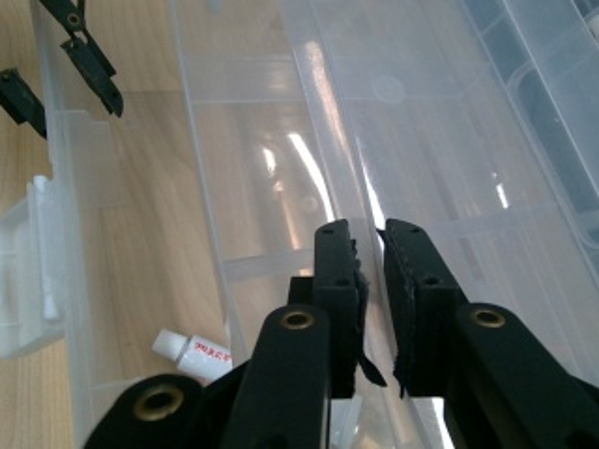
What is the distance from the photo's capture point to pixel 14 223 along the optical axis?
210 mm

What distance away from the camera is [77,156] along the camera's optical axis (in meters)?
0.20

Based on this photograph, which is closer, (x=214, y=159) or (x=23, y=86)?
(x=23, y=86)

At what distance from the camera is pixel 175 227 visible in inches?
11.32

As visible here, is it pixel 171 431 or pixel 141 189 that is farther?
pixel 141 189

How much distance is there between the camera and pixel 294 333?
6.6 cm

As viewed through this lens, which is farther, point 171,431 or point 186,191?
point 186,191

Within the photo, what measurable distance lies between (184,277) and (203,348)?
0.06 meters

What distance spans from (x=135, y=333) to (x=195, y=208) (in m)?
0.09

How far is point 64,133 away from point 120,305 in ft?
0.37

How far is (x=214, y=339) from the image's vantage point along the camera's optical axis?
265 millimetres

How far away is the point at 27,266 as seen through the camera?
20.2cm

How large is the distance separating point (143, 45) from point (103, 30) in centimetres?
3.1

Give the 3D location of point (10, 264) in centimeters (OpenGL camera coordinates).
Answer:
(-13.9, -1.9, -20.7)

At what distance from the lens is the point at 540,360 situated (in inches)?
2.21

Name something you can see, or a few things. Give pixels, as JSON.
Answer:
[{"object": "thin clear inner wall", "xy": [339, 141]}]

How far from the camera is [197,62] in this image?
1.099ft

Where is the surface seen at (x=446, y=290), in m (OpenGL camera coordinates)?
(0.027, -0.012, -0.073)
